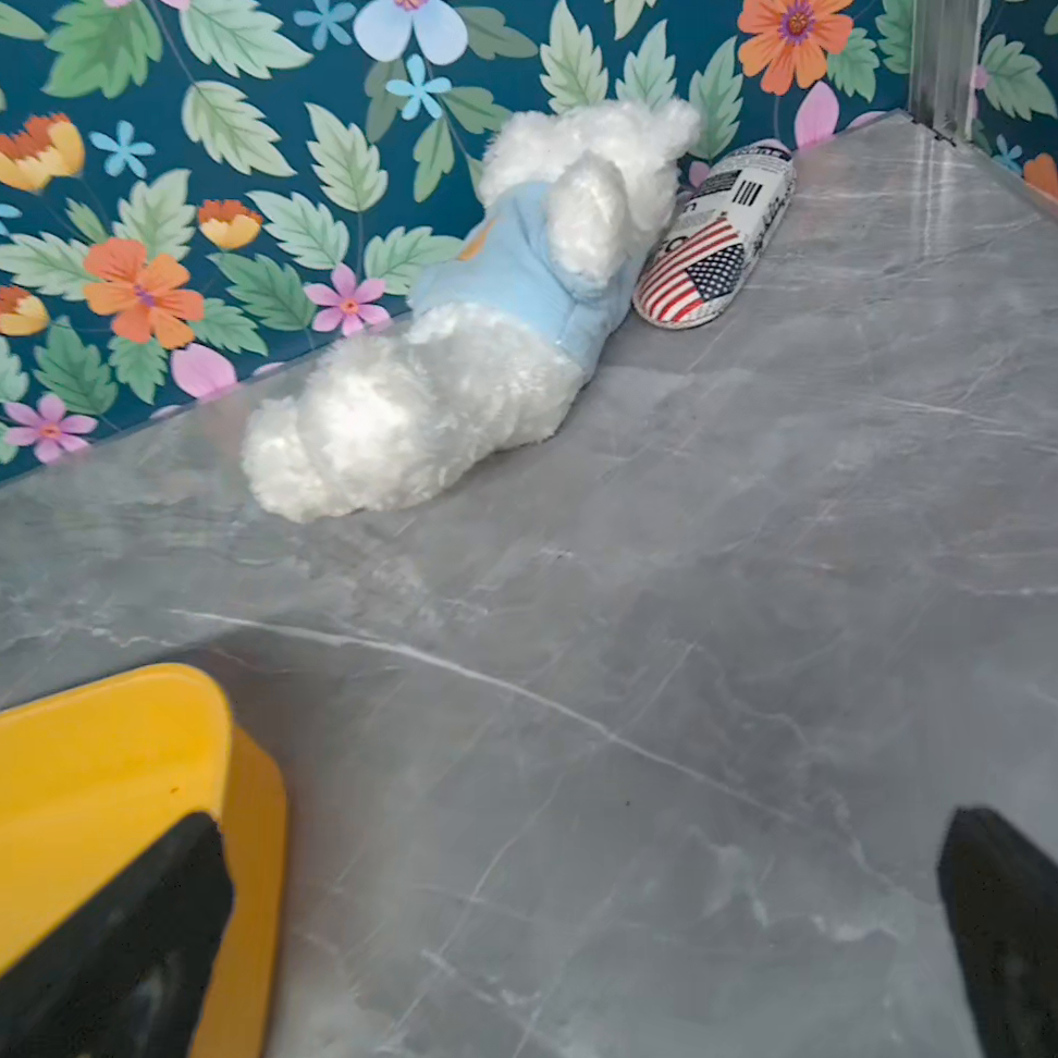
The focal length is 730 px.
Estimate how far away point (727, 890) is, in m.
0.254
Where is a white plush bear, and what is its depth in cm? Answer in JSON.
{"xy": [451, 389], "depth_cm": 30.7}
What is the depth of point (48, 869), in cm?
33.0
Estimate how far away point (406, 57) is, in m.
0.461
